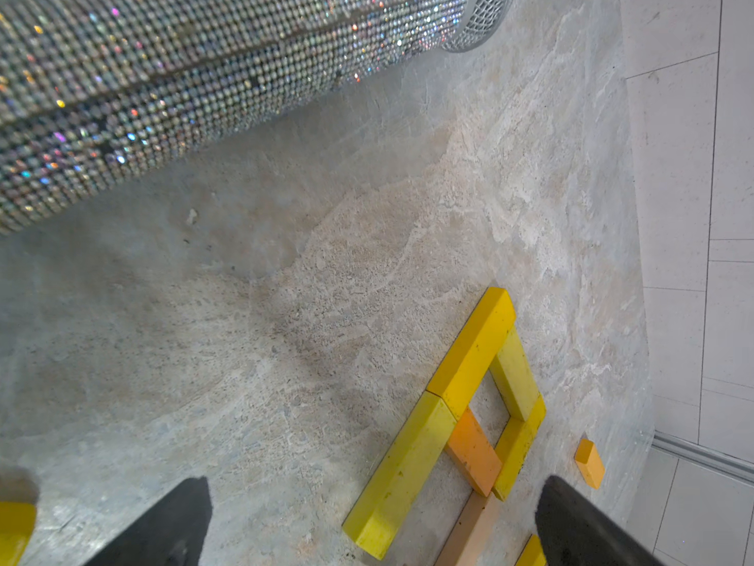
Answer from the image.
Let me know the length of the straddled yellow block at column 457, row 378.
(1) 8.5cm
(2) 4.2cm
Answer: 1
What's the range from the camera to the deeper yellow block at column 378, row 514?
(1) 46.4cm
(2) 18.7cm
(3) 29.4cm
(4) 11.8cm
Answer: 2
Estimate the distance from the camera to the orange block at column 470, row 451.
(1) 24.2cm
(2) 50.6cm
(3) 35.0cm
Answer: 1
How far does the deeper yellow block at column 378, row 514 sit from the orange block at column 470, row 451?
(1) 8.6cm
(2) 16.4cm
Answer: 1
